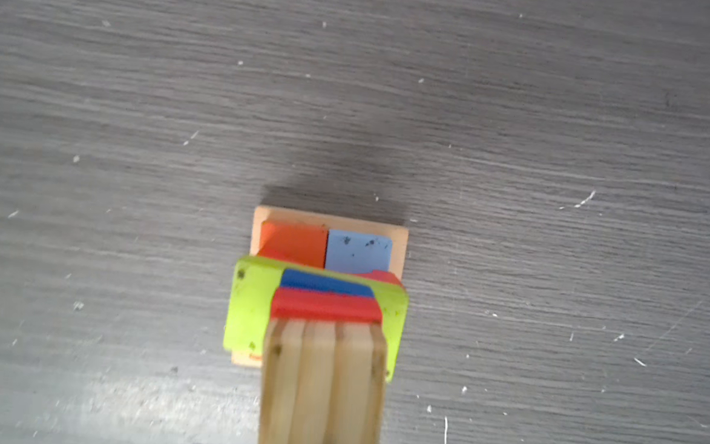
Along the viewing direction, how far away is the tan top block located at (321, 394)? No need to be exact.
10 centimeters
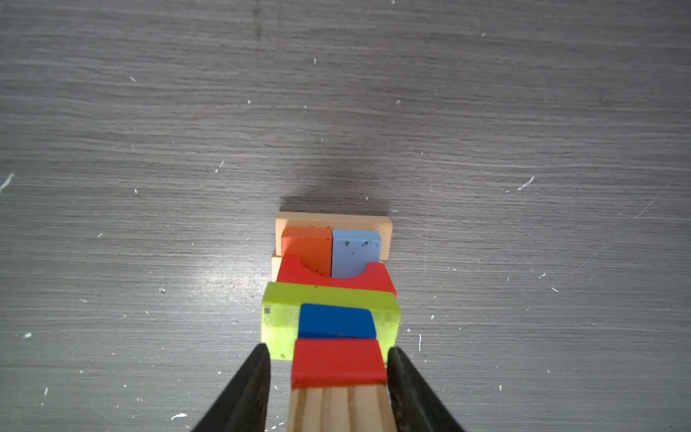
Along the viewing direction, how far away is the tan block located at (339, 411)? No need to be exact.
7 centimeters
